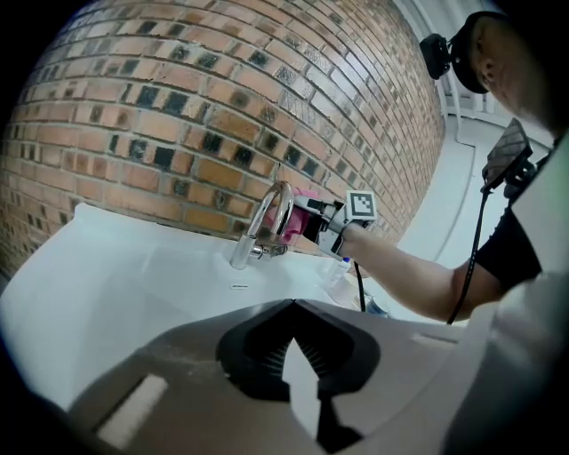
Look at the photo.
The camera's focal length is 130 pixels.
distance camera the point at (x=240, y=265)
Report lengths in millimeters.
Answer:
About 340 millimeters.
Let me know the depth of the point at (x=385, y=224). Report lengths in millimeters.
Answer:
That's 730 millimeters.
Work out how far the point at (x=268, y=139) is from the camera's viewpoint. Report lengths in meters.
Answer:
0.298 meters or so.
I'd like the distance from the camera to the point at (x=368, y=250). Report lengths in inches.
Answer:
Roughly 9.5 inches from the viewpoint.
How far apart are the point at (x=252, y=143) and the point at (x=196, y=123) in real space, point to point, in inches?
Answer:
~5.4 inches
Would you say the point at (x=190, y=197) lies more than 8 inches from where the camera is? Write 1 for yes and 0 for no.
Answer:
1
